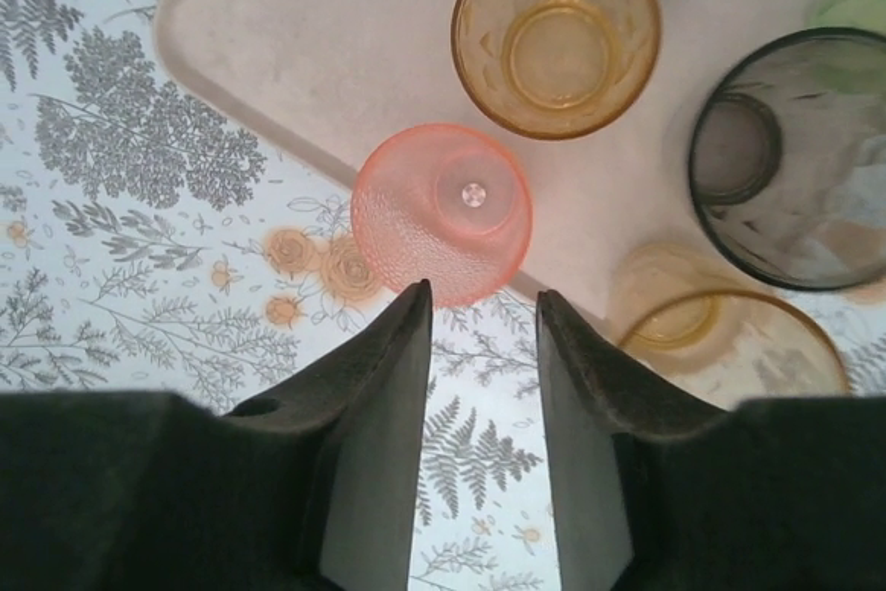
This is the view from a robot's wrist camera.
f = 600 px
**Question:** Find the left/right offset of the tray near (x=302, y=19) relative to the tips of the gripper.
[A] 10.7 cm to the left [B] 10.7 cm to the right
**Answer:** A

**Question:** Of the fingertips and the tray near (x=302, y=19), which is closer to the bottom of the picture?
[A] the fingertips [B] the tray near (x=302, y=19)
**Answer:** A

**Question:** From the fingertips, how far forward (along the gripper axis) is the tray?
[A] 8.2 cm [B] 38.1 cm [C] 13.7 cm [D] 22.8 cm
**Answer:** D

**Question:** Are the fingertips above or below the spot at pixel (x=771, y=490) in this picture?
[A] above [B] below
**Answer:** A

